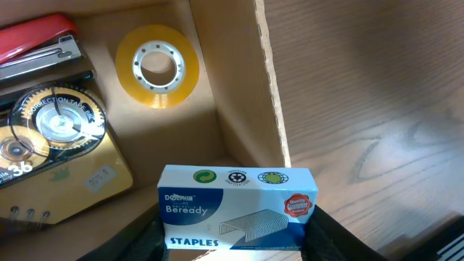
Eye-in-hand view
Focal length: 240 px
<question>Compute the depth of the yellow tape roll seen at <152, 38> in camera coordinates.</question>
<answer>Somewhere near 6.2 inches.</answer>
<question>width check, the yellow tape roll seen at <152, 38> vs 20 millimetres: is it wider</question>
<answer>yes</answer>
